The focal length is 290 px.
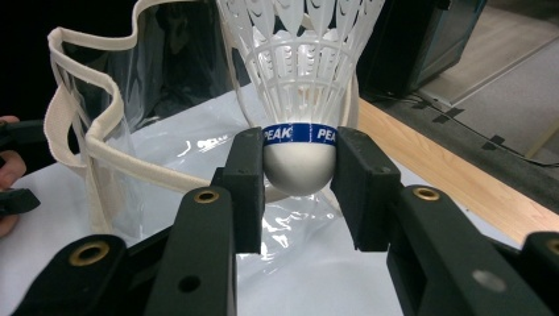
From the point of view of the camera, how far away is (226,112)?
1.588ft

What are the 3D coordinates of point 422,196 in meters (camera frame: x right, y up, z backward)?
(0.036, -0.010, -0.072)

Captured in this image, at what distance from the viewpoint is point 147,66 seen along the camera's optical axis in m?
0.33

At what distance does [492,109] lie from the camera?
1663mm

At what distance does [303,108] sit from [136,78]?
0.29 meters

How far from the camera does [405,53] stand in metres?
1.52

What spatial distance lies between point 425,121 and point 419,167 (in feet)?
4.42

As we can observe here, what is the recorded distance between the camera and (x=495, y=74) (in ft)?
6.29

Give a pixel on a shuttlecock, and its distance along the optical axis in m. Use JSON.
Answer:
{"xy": [299, 99], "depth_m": 0.102}

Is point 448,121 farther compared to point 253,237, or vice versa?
point 448,121

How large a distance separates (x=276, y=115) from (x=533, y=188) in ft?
5.38

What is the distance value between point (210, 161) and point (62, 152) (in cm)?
21.4

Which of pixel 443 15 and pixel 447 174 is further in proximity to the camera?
pixel 443 15

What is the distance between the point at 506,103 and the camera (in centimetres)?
169.9

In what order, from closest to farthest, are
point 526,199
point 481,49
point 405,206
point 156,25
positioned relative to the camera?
1. point 405,206
2. point 156,25
3. point 526,199
4. point 481,49

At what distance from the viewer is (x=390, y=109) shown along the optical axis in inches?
65.87

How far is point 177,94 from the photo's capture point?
387 millimetres

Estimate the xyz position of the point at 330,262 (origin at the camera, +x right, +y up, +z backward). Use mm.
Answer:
(55, -113, -306)
